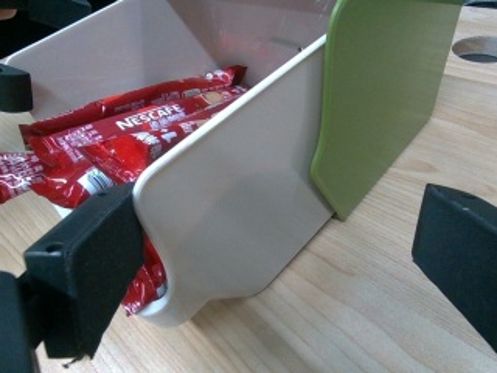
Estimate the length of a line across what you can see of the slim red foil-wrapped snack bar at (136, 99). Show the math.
Physical size: about 13.1 cm
Edges: (30, 128), (245, 71)
Size in the image = sqrt((245 - 30)^2 + (128 - 71)^2) = 222 px
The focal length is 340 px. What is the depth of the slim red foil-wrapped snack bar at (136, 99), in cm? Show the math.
Depth = focal length * physical size / size in the image = 340 * 13.1 / 222 = 20.1 cm
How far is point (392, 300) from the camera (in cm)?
16.5
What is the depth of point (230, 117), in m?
0.090
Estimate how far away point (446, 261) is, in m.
0.084
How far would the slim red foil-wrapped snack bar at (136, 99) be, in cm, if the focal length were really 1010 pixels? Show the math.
Depth = focal length * physical size / size in the image = 1010 * 13.1 / 222 = 59.6 cm
